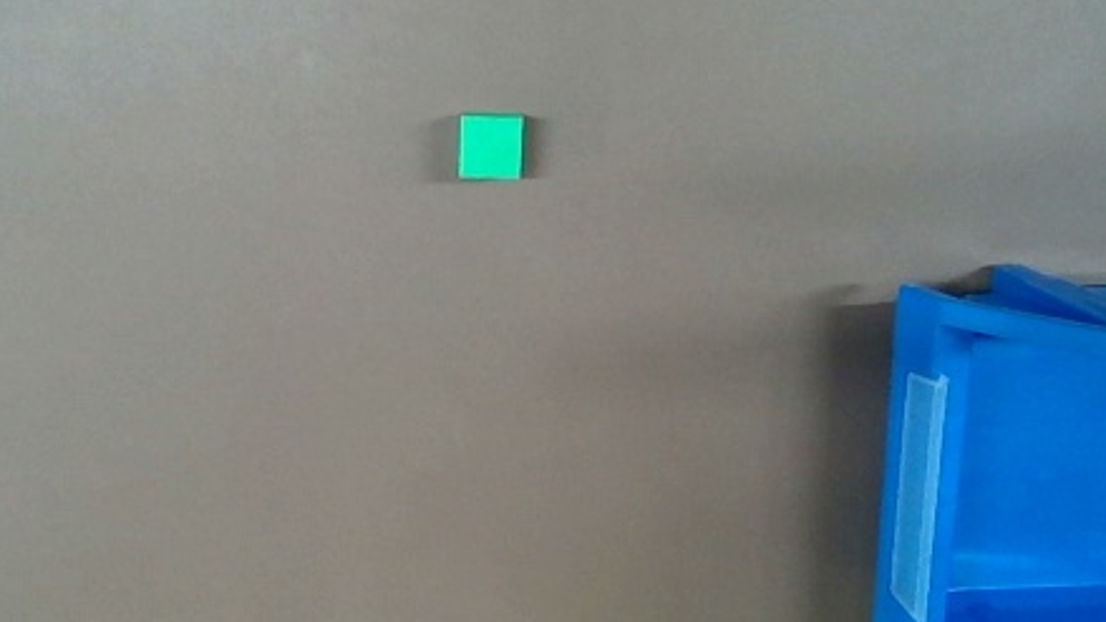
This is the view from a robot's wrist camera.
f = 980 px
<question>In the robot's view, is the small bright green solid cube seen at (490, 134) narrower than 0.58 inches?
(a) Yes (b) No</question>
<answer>(b)</answer>
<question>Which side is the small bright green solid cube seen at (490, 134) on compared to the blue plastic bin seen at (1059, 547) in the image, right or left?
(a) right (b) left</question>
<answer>(b)</answer>
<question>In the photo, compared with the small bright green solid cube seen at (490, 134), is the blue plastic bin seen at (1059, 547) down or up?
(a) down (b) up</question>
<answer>(a)</answer>
